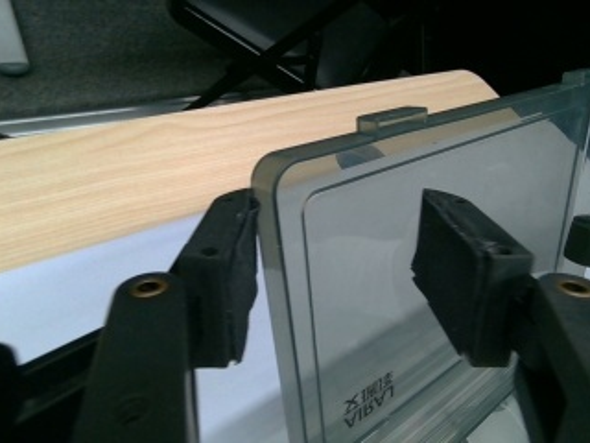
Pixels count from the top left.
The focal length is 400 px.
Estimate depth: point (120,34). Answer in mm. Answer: I'd estimate 1237 mm.
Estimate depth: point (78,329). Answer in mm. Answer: I'd estimate 185 mm.
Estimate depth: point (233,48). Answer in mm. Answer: I'd estimate 752 mm.
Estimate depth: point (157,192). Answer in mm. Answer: I'd estimate 260 mm.
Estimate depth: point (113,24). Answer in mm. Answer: I'd estimate 1250 mm.
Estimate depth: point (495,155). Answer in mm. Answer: I'd estimate 160 mm.
